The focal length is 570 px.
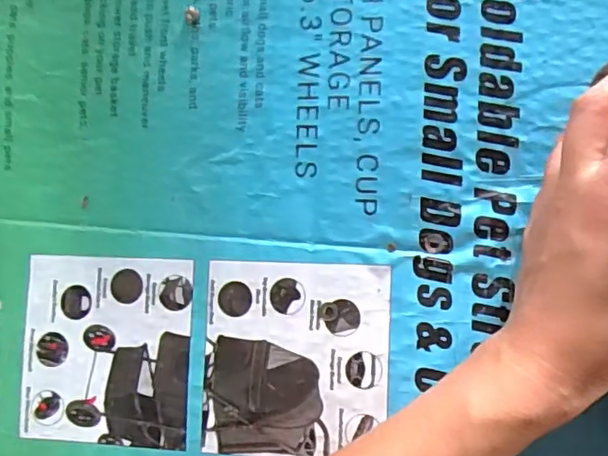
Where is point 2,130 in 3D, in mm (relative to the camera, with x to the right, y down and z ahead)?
(-178, -57, 340)

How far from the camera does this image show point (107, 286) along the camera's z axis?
323mm

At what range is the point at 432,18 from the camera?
30.2 centimetres

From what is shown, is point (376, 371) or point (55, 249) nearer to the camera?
point (376, 371)

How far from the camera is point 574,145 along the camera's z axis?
239 mm

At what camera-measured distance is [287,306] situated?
0.306 m

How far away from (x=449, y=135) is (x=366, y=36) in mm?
69

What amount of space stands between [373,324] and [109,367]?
0.151 meters

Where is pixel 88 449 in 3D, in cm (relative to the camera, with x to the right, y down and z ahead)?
(-12.2, 12.6, 32.0)

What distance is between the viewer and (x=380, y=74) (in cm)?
30.4

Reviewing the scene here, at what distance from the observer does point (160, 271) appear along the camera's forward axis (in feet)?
1.048

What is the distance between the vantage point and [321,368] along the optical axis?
299 millimetres

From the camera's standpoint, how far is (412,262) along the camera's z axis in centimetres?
30.0

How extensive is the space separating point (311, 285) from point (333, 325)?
24mm

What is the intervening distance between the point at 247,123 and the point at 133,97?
70mm

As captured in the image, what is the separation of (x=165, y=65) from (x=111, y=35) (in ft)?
0.125

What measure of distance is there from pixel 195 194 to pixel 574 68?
210 mm

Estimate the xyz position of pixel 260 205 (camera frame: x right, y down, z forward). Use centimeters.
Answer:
(-2.4, -1.2, 31.5)

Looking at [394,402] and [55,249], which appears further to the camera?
[55,249]

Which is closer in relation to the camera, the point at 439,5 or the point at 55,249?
the point at 439,5

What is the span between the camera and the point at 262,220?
0.315 metres
